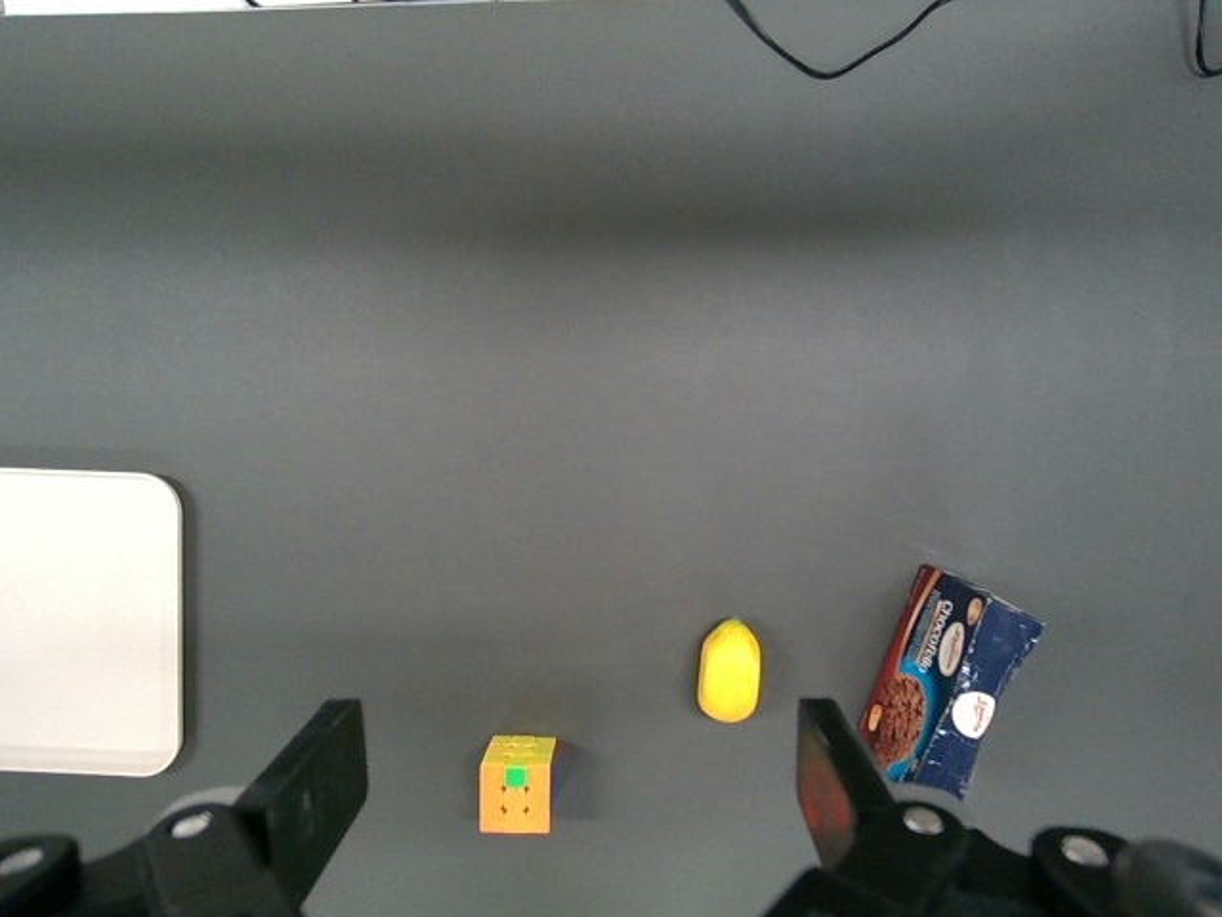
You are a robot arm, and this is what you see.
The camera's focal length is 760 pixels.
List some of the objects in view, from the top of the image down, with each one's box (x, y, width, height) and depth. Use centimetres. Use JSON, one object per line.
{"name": "yellow oval object", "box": [697, 619, 65, 103], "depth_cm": 57.6}
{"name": "yellow toy block", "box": [479, 736, 79, 97], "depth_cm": 57.5}

